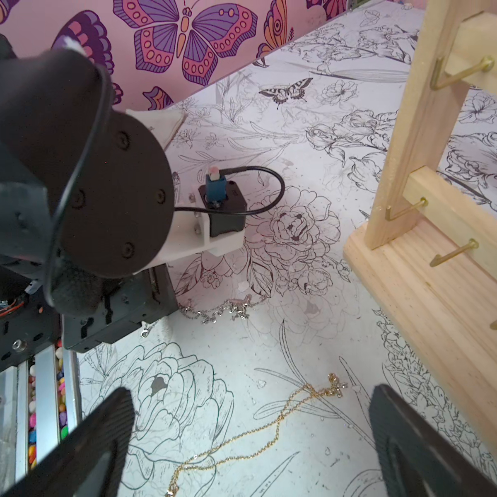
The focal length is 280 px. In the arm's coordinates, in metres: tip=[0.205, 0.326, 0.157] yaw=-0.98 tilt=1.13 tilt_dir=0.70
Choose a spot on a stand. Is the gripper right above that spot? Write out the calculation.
Stand: at (461, 310)
Spot straight below the gripper: (293, 441)
Offset right in the image ≈ 0.141 m
Offset up in the image ≈ 0.079 m
Image right, in the arm's axes = (cos(yaw), sin(yaw)) = (cos(-0.98), sin(-0.98)) = (0.557, -0.830)
Image up, in the arm's axes = (-sin(yaw), cos(yaw)) = (0.830, 0.557)
Move = offset right × image right + offset up × image up = 0.141 × (0.557, -0.830) + 0.079 × (0.830, 0.557) = (0.144, -0.073) m
Target = tip + move = (0.205, 0.326) + (0.144, -0.073) = (0.349, 0.253) m
Length of the move = √(0.144² + (-0.073)²) = 0.161 m
Lined up (within 0.02 m)? 0.161 ≥ 0.02, so no
